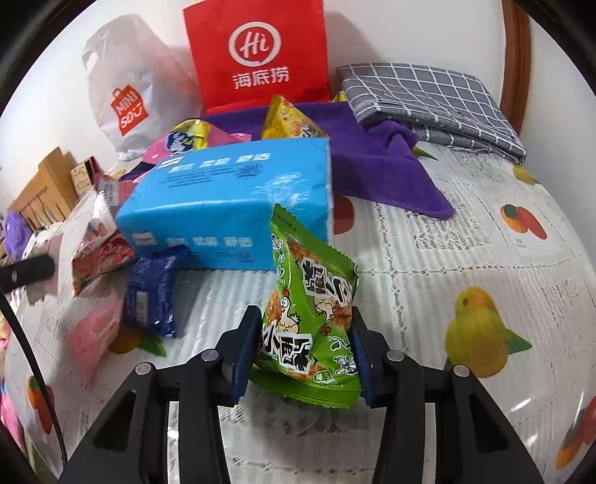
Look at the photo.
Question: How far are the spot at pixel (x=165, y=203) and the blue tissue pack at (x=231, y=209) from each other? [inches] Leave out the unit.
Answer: 1.9

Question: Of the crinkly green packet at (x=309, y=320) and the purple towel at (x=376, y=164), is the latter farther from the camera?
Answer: Yes

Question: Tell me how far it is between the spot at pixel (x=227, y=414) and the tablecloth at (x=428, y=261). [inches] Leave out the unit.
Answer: 6.4

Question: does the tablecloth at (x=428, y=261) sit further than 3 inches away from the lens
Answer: Yes

